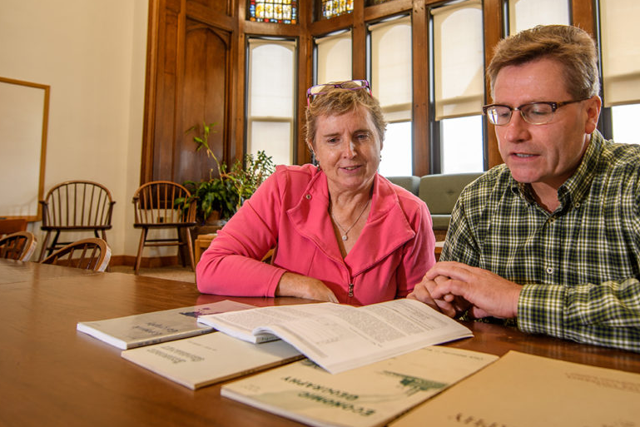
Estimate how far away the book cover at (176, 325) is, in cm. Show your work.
Endpoints: (82, 333), (253, 307)
True size ≈ 27.4 cm
Size in pixels = √((253 − 82)² + (333 − 307)²) = 173 px
Focal length ≈ 500 px
Distance from the camera = focal length × true size ÷ size in pixels = 500 × 27.4 ÷ 173 = 79.2 cm
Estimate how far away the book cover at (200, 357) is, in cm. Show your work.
Endpoints: (122, 352), (302, 356)
True size ≈ 22.9 cm
Size in pixels = √((302 − 122)² + (356 − 352)²) = 180 px
Distance from the camera = focal length × true size ÷ size in pixels = 500 × 22.9 ÷ 180 = 63.6 cm
